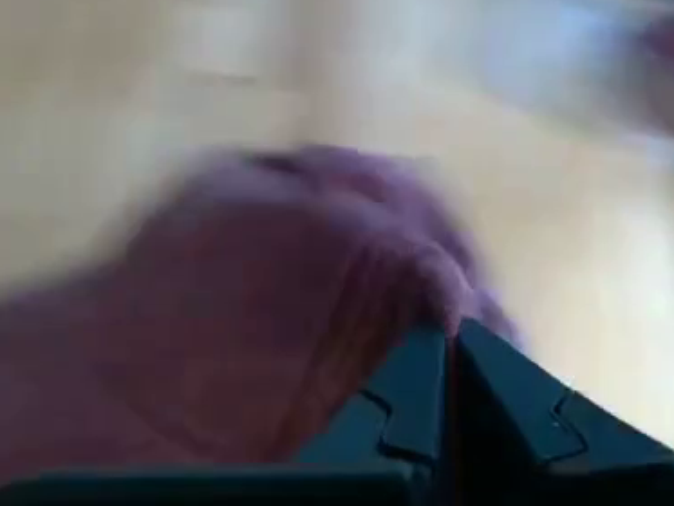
- Between point (658, 306) and point (645, 297), how far is it in inches? Answer in a sentence.
- The straight-line distance between point (645, 297) and point (658, 306) is 0.5 in.
- Between point (362, 47) and point (523, 282), how far is it in inches? Answer in a sentence.
- The straight-line distance between point (523, 282) and point (362, 47) is 7.0 in.
- Between point (232, 494) and point (595, 302), how far is it in inches? Answer in a sentence.
- The straight-line distance between point (595, 302) and point (232, 494) is 14.6 in.
- Is it more than 9 in from the camera to point (568, 109)? Write 1 for yes and 0 for no.
- 1
- Is point (232, 494) more remote from the camera than point (523, 282)? Write 1 for yes and 0 for no.
- 0
- Is point (645, 297) more than 40 in from where the picture was taken? Write 1 for yes and 0 for no.
- 0
